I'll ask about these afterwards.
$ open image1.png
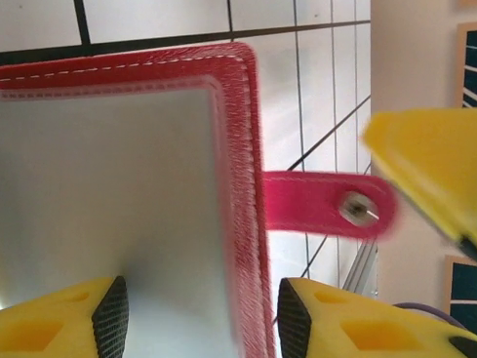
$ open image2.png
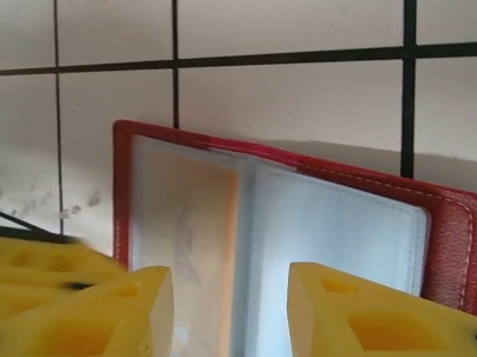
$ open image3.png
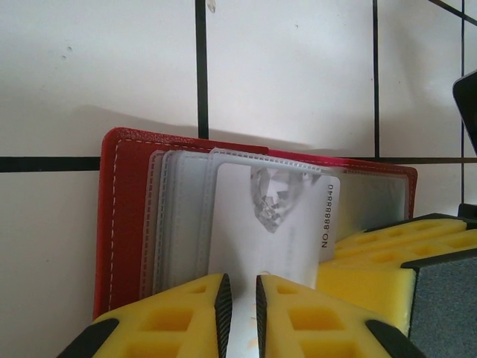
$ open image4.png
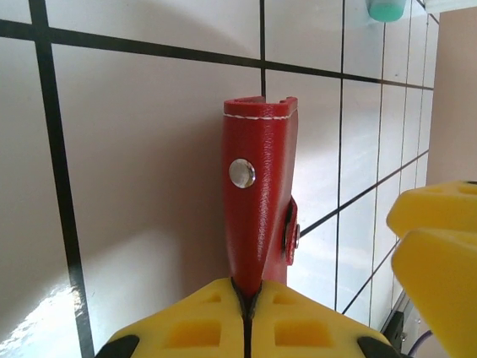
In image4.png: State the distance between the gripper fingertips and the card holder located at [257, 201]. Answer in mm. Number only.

32

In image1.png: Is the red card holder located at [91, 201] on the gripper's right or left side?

left

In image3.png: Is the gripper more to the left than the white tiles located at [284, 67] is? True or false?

True

